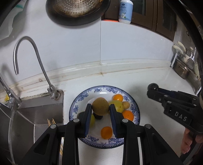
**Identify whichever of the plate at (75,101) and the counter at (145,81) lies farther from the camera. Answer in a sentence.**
Measured from the camera, the farther of the plate at (75,101) and the counter at (145,81) is the counter.

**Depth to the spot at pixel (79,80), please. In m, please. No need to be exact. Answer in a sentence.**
Seen from the camera, the spot at pixel (79,80) lies at a depth of 0.34 m.

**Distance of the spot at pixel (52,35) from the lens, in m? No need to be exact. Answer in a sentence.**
In camera coordinates, the spot at pixel (52,35) has a depth of 0.20 m.

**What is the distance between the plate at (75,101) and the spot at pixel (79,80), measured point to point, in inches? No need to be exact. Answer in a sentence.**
The plate at (75,101) and the spot at pixel (79,80) sit about 5 in from each other.

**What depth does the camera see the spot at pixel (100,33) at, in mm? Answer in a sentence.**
In this image, the depth of the spot at pixel (100,33) is roughly 255 mm.

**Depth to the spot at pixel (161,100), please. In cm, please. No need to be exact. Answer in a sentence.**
The spot at pixel (161,100) has a depth from the camera of 10 cm.

